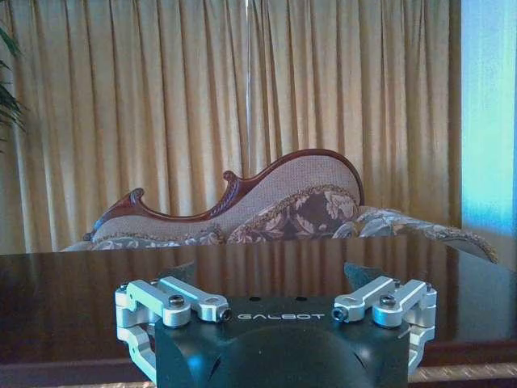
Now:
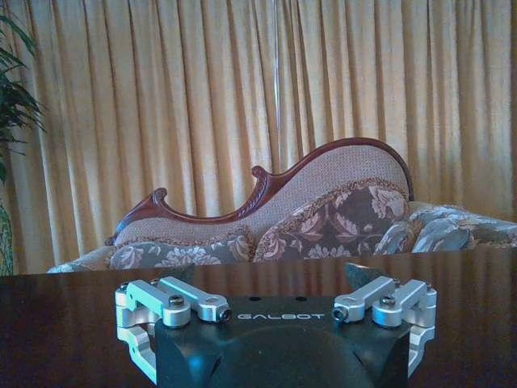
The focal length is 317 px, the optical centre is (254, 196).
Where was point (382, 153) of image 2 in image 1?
[338, 163]
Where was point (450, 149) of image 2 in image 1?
[399, 162]
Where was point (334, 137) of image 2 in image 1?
[299, 147]
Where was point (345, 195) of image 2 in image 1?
[304, 198]
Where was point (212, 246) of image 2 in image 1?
[186, 241]
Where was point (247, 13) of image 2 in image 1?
[223, 30]
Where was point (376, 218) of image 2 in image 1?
[330, 219]
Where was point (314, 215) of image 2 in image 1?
[277, 215]
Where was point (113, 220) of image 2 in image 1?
[88, 217]
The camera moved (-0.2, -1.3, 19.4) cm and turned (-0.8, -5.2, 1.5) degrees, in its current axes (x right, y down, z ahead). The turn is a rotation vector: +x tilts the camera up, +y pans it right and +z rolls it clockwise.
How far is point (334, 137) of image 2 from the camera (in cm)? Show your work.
Same point in image 1: (299, 147)
Lens distortion: small
Corrected for the turn = (299, 147) rotated by (0.8, 5.2, -1.5) degrees = (328, 140)
Shift in x = 328 − 334 = -6 px, too small to triangulate
Depth by eye ≈ 223.0 cm
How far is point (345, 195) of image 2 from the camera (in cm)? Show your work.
Same point in image 1: (304, 198)
Lens distortion: small
Corrected for the turn = (304, 198) rotated by (0.8, 5.2, -1.5) degrees = (334, 192)
Shift in x = 334 − 345 = -11 px
Pixels from centre = 334 − 254 = 80 px
Depth = (focal length × move right − pixels from centre × move ahead) / shift = (317 × (-0.2) − 80 × 19.4) / (-11) = (-63.4 − 1552) / (-11) = -1615.4 / (-11) = 146.9 cm
